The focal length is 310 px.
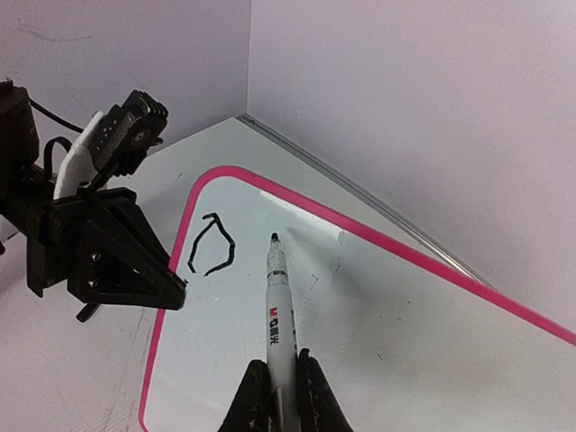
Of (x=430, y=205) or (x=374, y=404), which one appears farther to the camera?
(x=430, y=205)

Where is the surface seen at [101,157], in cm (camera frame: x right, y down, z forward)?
(-11.1, -3.6, 16.7)

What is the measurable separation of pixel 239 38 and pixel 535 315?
2.153 feet

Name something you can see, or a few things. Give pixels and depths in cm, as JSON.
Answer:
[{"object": "white marker", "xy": [280, 315], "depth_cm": 10.1}]

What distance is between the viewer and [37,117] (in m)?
0.360

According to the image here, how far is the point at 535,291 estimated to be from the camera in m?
0.377

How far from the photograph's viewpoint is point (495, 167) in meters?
0.358

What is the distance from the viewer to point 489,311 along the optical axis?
5.17 inches

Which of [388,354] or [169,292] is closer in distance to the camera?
[388,354]

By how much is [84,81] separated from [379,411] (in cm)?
55.3

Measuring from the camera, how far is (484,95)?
1.059ft

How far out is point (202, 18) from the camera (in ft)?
1.568

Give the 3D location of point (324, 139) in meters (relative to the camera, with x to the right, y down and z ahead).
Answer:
(0.083, -0.148, 0.586)

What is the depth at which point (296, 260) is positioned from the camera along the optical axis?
16.2 cm

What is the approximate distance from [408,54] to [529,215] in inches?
11.37

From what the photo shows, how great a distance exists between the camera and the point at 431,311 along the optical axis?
0.467 feet

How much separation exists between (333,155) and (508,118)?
338mm

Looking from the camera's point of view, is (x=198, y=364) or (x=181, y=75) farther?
(x=181, y=75)
